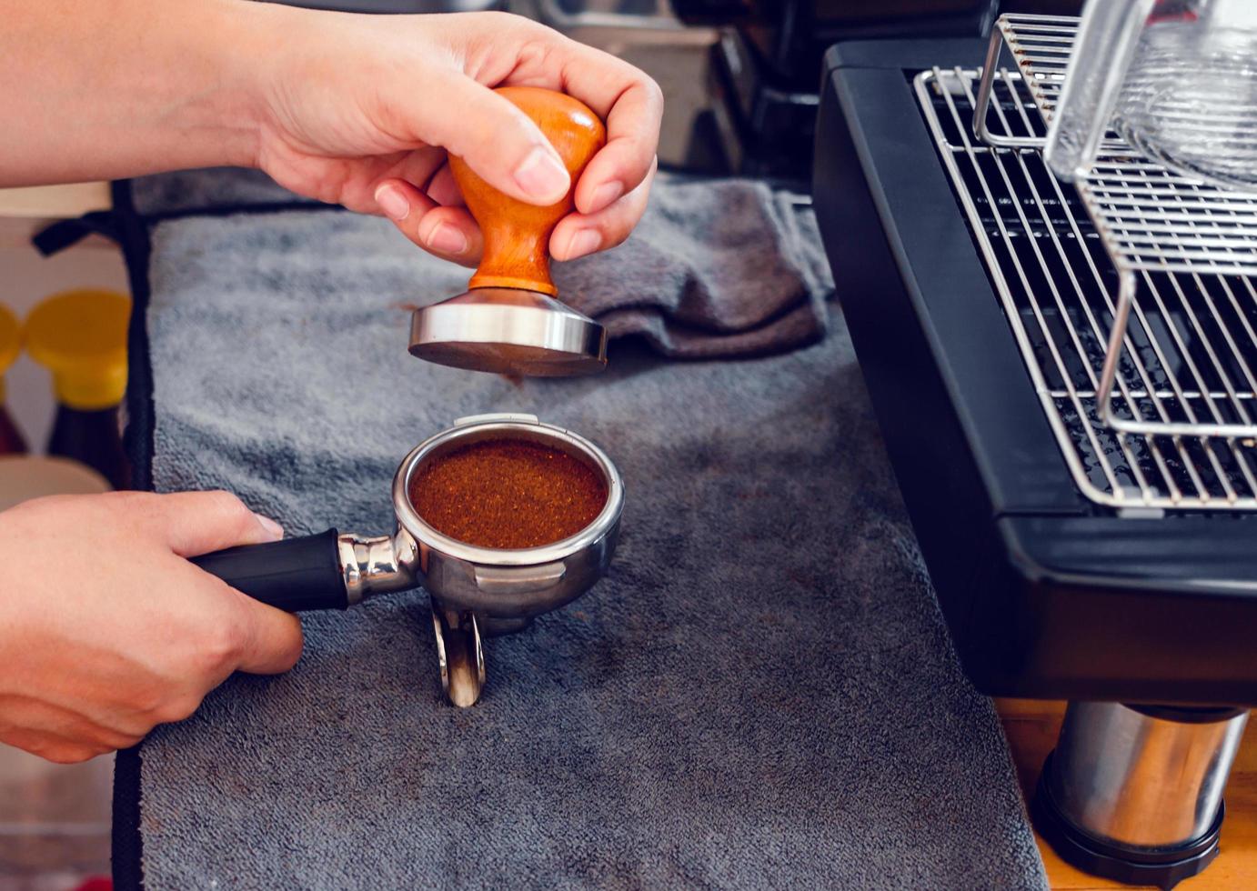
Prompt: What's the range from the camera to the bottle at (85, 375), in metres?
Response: 0.927

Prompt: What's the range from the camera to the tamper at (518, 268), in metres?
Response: 0.601

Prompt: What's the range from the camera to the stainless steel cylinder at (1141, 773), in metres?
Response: 0.553

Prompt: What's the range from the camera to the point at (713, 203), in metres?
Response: 0.811

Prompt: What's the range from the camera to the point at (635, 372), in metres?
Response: 0.739

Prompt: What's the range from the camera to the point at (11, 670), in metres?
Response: 0.562

